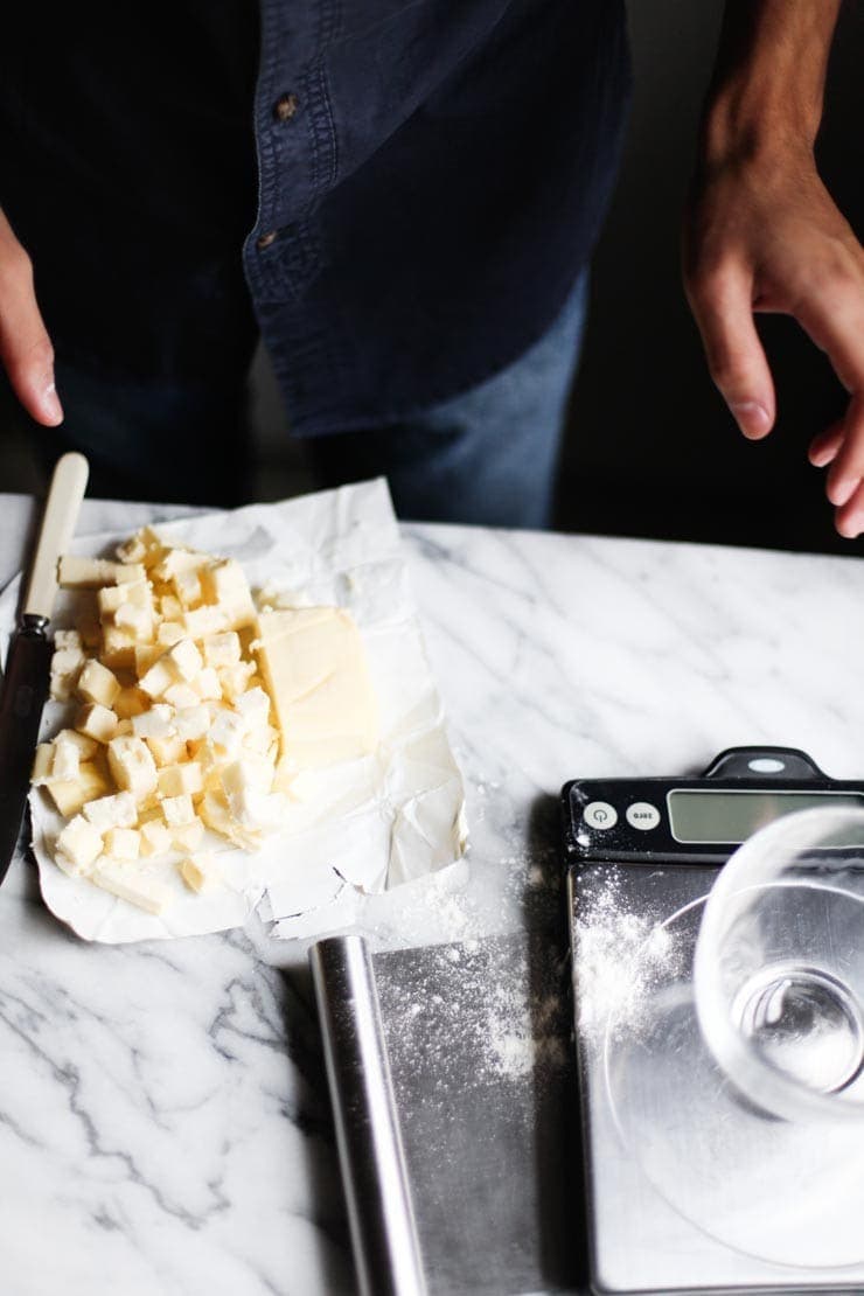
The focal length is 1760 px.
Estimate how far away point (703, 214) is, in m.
0.817
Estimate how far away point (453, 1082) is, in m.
0.731
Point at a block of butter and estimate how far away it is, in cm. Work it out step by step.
Position in the image: (318, 685)
Opposite edges: (297, 608), (338, 763)
Apparent span = sqrt((338 - 297)**2 + (763 - 608)**2) = 160 px
Actual span ~ 7.2 cm
Distance from the camera = focal length * actual span / apparent span = 1760 * 7.2 / 160 = 79.2 cm
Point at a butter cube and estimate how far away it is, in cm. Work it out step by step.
Position in the image: (131, 886)
Opposite edges: (96, 869), (166, 905)
Apparent span = sqrt((166 - 96)**2 + (905 - 869)**2) = 79 px
Actual span ~ 3.4 cm
Distance from the camera = focal length * actual span / apparent span = 1760 * 3.4 / 79 = 75.7 cm
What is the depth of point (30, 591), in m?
0.837
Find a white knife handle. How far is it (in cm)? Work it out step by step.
Position in the image: (56, 532)
Opposite edges: (34, 615), (75, 454)
Apparent span = sqrt((75 - 34)**2 + (615 - 454)**2) = 166 px
Actual span ~ 8.1 cm
Distance from the camera = focal length * actual span / apparent span = 1760 * 8.1 / 166 = 85.9 cm
